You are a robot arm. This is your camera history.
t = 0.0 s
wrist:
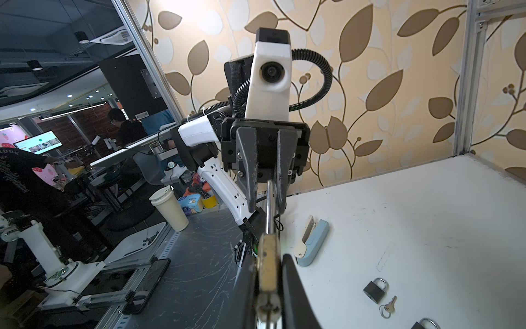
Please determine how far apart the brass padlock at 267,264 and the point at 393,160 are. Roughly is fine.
About 871 mm, straight-line.
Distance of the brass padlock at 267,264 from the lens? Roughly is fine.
It's roughly 82 mm from the lens.
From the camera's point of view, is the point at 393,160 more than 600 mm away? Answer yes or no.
Yes
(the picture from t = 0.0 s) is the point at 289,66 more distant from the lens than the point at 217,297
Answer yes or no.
No
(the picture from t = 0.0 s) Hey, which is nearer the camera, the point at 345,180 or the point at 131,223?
The point at 345,180 is nearer the lens.
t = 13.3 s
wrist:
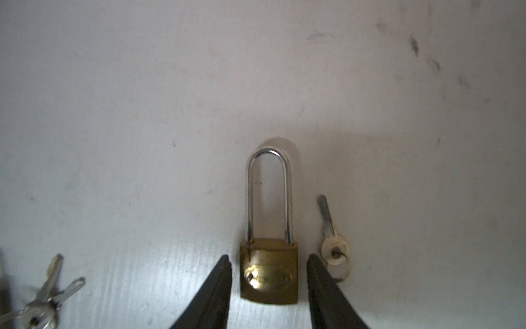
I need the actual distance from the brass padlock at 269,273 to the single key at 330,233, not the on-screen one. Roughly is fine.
About 38 mm, straight-line.
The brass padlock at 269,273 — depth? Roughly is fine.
Roughly 93 mm.
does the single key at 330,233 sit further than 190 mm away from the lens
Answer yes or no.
No
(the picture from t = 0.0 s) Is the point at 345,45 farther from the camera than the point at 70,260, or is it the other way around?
The point at 70,260.
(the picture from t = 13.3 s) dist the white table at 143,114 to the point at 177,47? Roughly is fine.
Close to 42 mm.
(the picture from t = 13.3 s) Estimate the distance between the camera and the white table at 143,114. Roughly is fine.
Maybe 110 mm.
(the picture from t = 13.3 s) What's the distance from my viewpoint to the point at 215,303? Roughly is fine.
It's roughly 70 mm from the lens.
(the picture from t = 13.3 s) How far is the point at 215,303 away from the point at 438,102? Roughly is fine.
It's about 140 mm.
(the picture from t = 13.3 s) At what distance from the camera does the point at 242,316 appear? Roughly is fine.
Depth: 104 mm.
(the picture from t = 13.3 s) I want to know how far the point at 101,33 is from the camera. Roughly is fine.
That's 113 mm.
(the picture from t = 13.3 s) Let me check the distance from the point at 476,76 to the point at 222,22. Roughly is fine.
~143 mm
